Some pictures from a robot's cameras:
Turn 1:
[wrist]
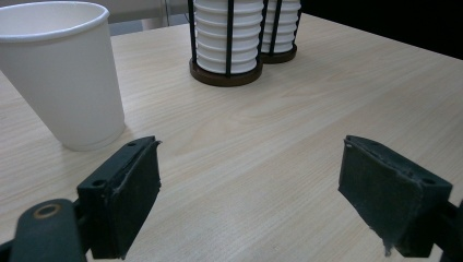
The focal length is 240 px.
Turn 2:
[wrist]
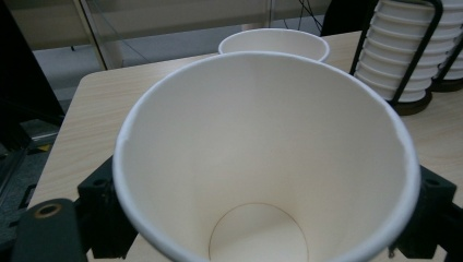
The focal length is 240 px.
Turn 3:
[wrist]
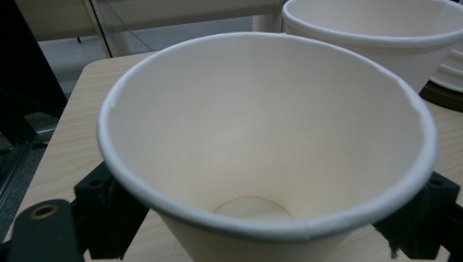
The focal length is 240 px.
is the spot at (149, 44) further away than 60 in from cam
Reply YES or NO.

YES

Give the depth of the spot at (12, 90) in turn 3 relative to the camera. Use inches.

42.9 in

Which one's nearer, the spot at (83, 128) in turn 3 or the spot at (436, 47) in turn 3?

the spot at (436, 47) in turn 3

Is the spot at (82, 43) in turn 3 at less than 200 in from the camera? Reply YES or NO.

YES

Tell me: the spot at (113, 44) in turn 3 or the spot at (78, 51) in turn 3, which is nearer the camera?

the spot at (113, 44) in turn 3

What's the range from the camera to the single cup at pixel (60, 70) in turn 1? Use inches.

6.2 in

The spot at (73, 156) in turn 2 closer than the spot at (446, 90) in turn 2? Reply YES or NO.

YES

